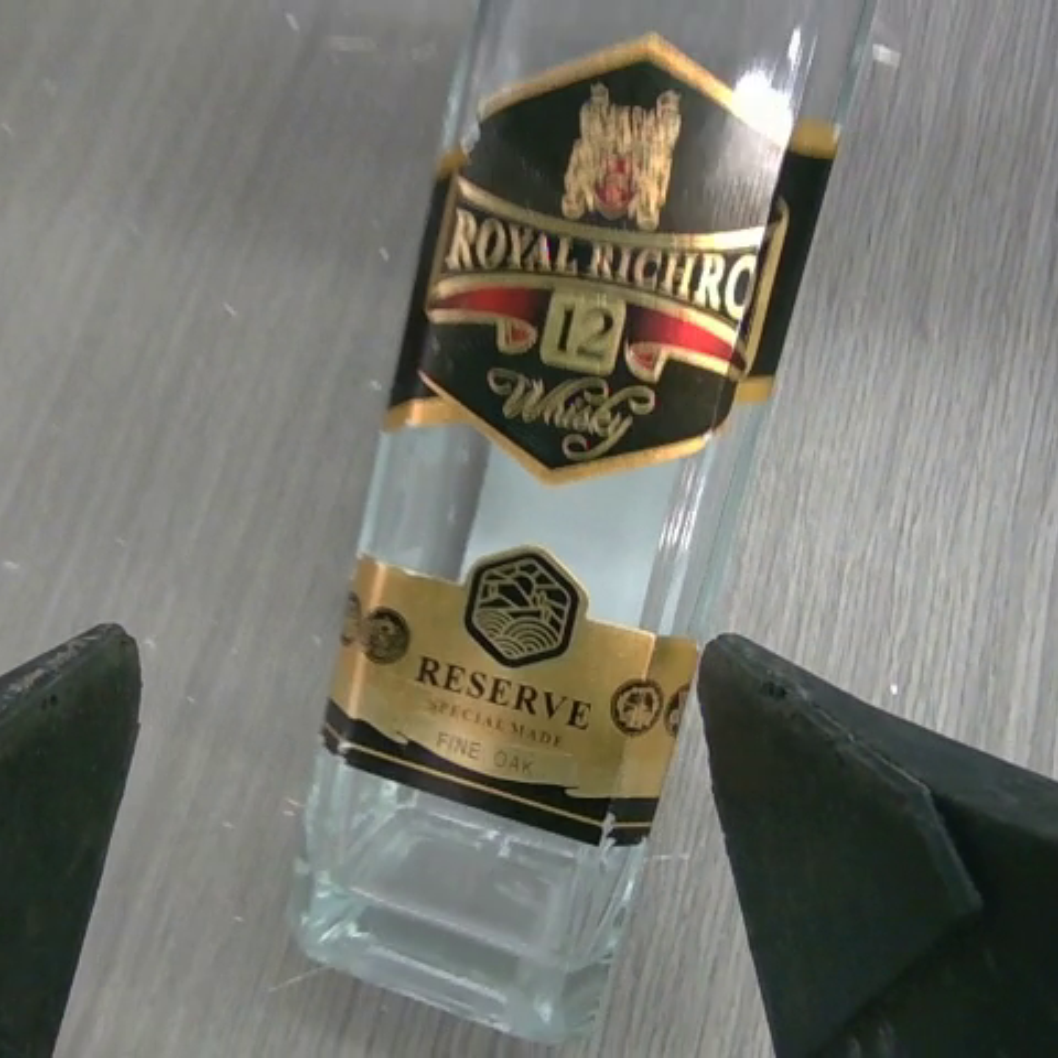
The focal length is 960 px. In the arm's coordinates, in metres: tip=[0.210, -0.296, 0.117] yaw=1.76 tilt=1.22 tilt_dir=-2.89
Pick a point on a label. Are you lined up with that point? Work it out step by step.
Label: pixel (505, 704)
Where the gripper would land if lowered straight down: (436, 671)
Error right in the image ~ 0.012 m
Error up in the image ~ -0.005 m
Image right, in the arm's axes = (cos(yaw), sin(yaw)) = (cos(1.76), sin(1.76)) = (-0.188, 0.982)
Image up, in the arm's axes = (-sin(yaw), cos(yaw)) = (-0.982, -0.188)
Move = error right * image right + error up * image up = 0.012 * (-0.188, 0.982) + (-0.005) * (-0.982, -0.188) = (0.003, 0.013) m
New position = tip + move = (0.210, -0.296) + (0.003, 0.013) = (0.213, -0.283) m
Distance to move = sqrt(0.003**2 + 0.013**2) = 0.013 m
Lined up (within 0.02 m)? 0.013 < 0.02, so yes
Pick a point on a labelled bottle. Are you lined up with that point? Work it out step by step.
Labelled bottle: pixel (642, 120)
Where the gripper would land if lowered straight down: (436, 671)
Error right in the image ~ 0.041 m
Error up in the image ~ 0.082 m
Image right, in the arm's axes = (cos(yaw), sin(yaw)) = (cos(1.76), sin(1.76)) = (-0.188, 0.982)
Image up, in the arm's axes = (-sin(yaw), cos(yaw)) = (-0.982, -0.188)
Move = error right * image right + error up * image up = 0.041 * (-0.188, 0.982) + 0.082 * (-0.982, -0.188) = (-0.088, 0.025) m
New position = tip + move = (0.210, -0.296) + (-0.088, 0.025) = (0.122, -0.271) m
Distance to move = sqrt((-0.088)**2 + 0.025**2) = 0.091 m
Lined up (within 0.02 m)? 0.091 >= 0.02, so no
